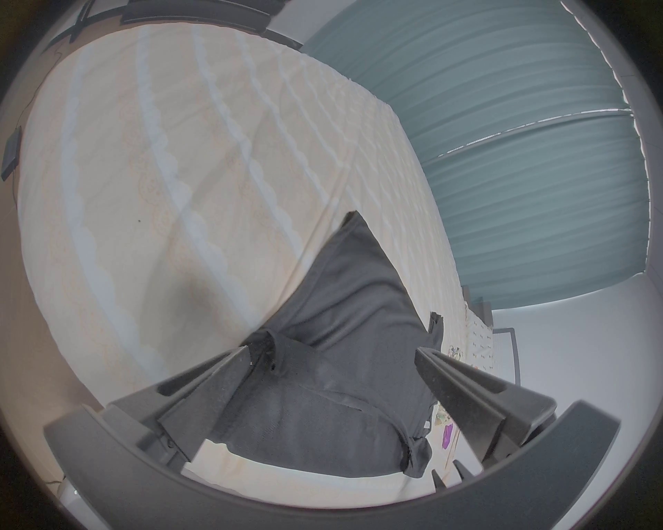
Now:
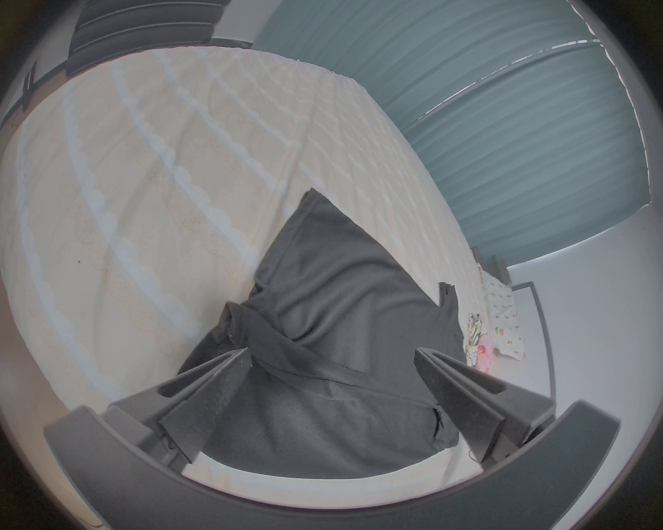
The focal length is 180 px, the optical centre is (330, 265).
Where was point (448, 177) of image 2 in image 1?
[453, 216]
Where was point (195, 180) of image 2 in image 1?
[266, 177]
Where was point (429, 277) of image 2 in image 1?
[424, 305]
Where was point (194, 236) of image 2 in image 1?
[262, 229]
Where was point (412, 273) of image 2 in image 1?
[412, 298]
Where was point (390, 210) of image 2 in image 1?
[404, 240]
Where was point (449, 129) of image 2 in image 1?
[465, 171]
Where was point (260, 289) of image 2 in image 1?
[307, 289]
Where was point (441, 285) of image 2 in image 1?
[433, 314]
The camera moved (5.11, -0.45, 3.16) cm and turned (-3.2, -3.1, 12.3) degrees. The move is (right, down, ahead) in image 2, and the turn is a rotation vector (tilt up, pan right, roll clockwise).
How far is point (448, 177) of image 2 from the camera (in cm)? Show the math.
Match in image 1: (453, 216)
Lens distortion: too large to triangulate
Estimated depth ≈ 121.6 cm
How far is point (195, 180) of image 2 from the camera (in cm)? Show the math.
Match in image 1: (266, 177)
Lens distortion: too large to triangulate
Estimated depth ≈ 13.4 cm
